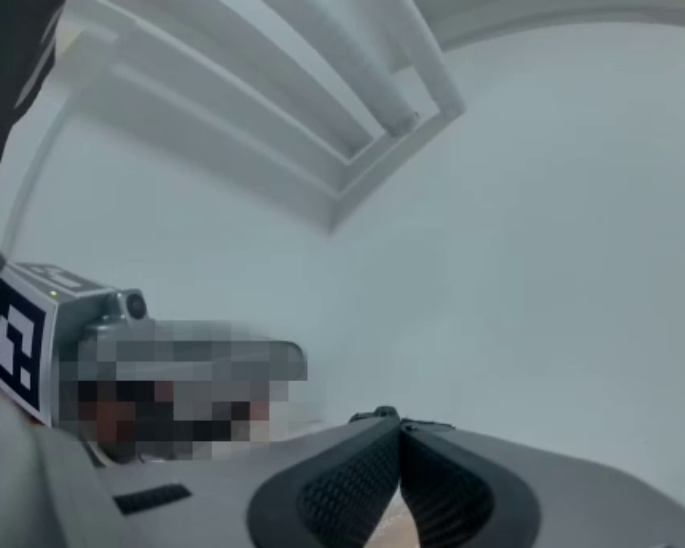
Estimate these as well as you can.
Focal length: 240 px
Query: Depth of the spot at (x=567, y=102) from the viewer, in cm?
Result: 46.6 cm
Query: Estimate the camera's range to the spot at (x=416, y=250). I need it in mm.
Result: 706 mm
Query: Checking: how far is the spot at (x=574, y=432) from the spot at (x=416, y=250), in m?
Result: 0.629 m
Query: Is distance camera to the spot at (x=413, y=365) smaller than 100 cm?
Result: yes
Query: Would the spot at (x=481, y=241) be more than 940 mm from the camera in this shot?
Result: no
